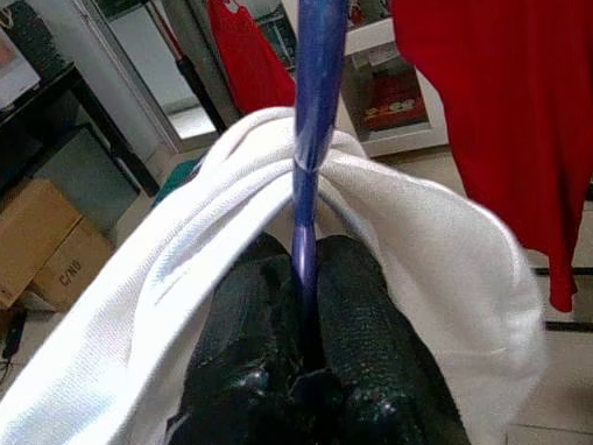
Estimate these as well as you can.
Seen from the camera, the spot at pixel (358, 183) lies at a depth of 4.3 in.
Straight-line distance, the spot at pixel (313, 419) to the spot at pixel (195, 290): 1.3 in.
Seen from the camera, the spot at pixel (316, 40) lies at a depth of 2.5 in.
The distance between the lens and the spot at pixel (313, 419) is 2.5 in.
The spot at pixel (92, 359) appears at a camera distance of 3.6 in.
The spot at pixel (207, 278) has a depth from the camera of 3.4 in.
